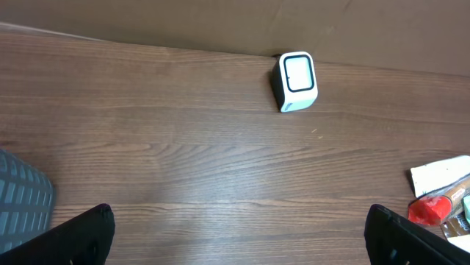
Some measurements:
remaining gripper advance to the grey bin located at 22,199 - 18.3 cm
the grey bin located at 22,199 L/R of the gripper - left
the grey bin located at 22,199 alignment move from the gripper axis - 29.9 cm left; 15.6 cm down
